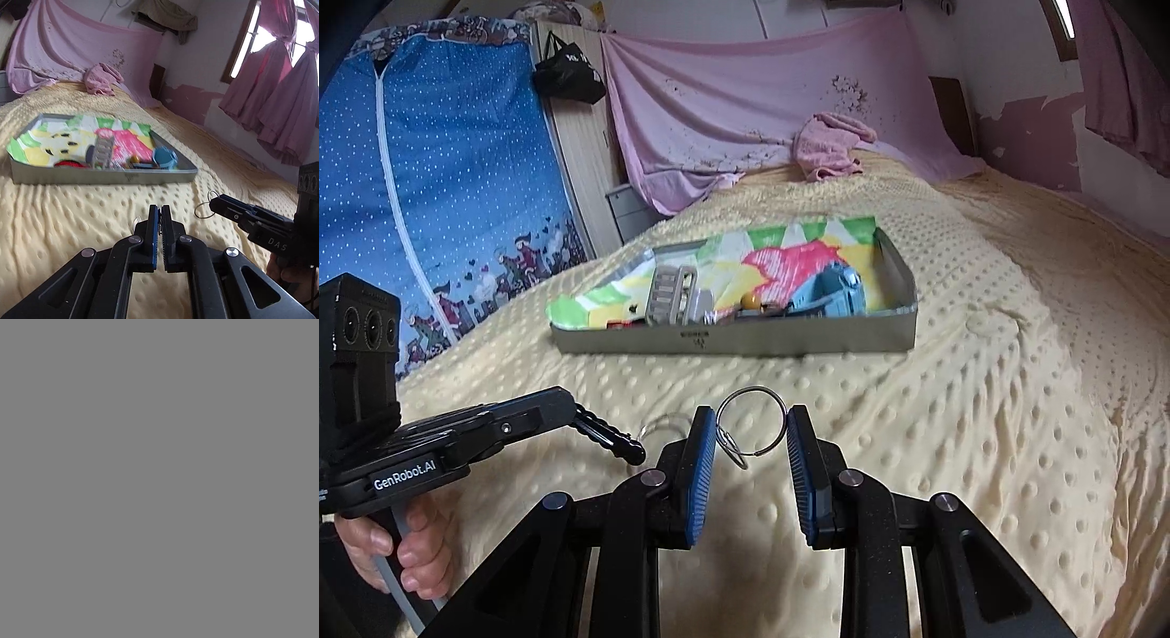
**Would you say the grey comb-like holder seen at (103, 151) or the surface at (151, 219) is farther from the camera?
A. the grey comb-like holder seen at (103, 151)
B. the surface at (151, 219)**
A.

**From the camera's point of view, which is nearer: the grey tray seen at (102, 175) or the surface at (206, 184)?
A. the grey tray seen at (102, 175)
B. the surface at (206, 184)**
A.

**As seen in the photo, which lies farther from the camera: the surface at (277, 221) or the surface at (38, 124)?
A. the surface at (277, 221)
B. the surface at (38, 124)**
B.

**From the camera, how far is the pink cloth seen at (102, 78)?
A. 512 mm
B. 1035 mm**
B.

